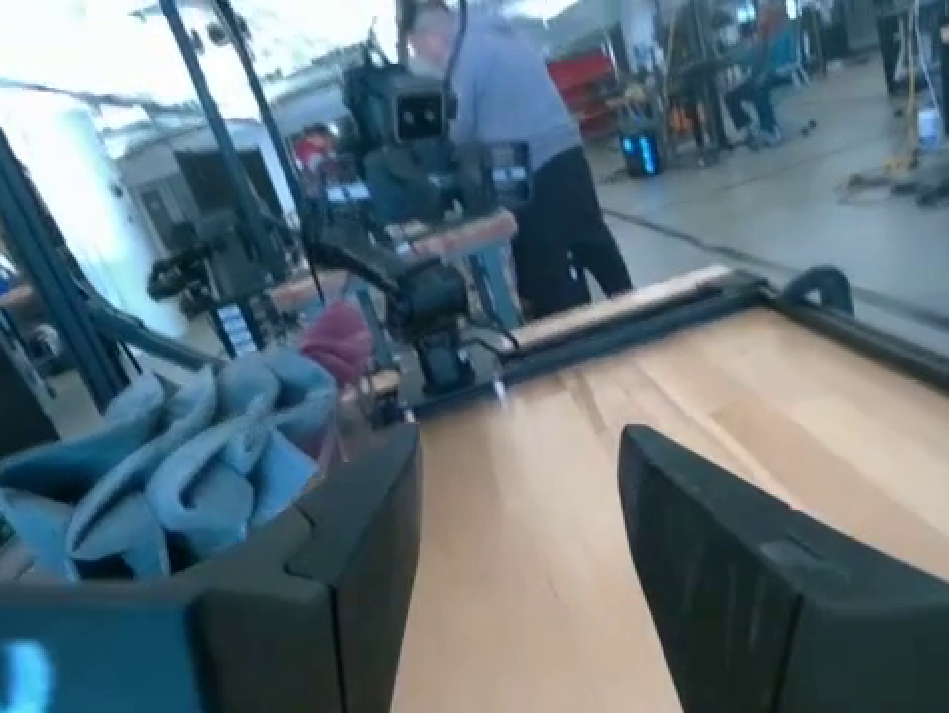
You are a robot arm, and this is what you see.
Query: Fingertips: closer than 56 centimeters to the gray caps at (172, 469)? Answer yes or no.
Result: Yes
